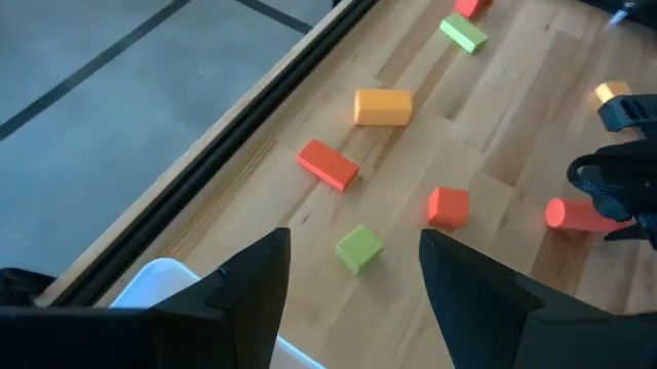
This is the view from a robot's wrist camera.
In the real world, the longest dimension of the red bar at pixel <327, 163> is about 6.6 centimeters.
For the small green cube at pixel <358, 247>, the width is 3.7 centimeters.
Measured across, the orange block at pixel <383, 106> comes to 4.1 centimeters.
The width of the red bar at pixel <327, 163> is 3.4 centimeters.
Based on the photo, the length of the orange block at pixel <383, 106> is estimated at 6.5 centimeters.
In the real scene, the orange block at pixel <383, 106> and the red cube at pixel <448, 206> are separated by 13.1 centimeters, point to point.
